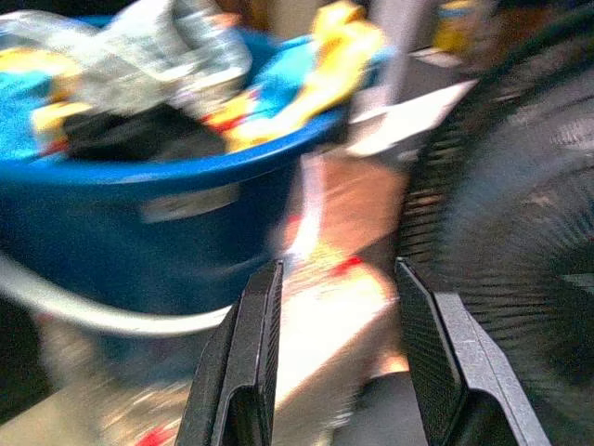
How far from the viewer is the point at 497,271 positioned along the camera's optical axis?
272 millimetres

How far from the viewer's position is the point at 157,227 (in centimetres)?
21.5

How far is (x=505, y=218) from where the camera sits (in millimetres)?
262

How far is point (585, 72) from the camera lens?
0.218m

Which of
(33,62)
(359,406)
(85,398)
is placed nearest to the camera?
(33,62)

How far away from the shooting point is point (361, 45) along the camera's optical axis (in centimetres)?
25.5

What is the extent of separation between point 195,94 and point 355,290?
336 millimetres

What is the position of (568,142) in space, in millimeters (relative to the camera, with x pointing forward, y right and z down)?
(229, 168, -47)

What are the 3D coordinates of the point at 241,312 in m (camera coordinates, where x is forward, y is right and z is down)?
(0.085, -0.012, 0.021)

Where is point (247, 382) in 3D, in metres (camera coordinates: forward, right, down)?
(0.070, -0.009, 0.030)

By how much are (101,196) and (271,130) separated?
0.117 metres

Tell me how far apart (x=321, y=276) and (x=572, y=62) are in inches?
15.00

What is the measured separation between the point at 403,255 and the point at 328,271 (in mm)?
231

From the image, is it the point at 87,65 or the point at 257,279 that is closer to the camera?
the point at 257,279

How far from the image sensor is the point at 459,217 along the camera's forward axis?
11.40 inches

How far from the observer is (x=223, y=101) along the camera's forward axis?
0.395 metres

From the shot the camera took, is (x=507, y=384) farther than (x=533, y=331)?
No

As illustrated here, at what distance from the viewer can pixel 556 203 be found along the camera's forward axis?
0.237 m

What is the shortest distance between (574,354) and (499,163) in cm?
13.2

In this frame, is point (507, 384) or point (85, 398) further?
point (85, 398)

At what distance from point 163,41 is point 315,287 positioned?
1.128ft

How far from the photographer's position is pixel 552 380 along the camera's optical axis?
25.5 cm

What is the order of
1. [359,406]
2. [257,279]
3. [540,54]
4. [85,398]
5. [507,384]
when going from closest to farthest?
[507,384] < [257,279] < [540,54] < [85,398] < [359,406]
